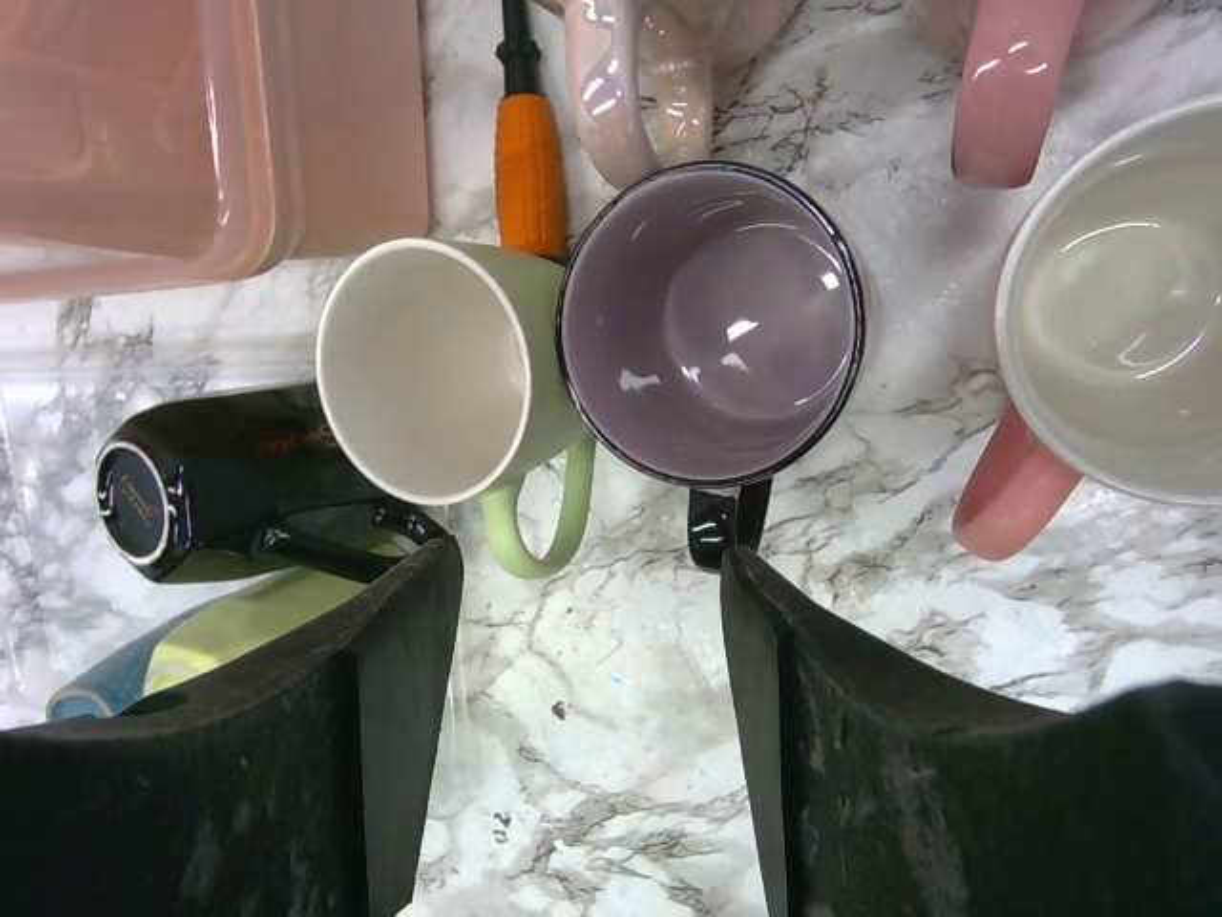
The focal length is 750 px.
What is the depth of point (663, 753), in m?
0.34
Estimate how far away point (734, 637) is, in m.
0.14
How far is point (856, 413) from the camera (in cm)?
27.8
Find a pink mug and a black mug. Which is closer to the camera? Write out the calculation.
Pink mug: pixel (1012, 42), depth ≈ 14.7 cm
Black mug: pixel (231, 486), depth ≈ 27.5 cm
Compare the depths: 14.7 < 27.5
Closer to the camera: pink mug
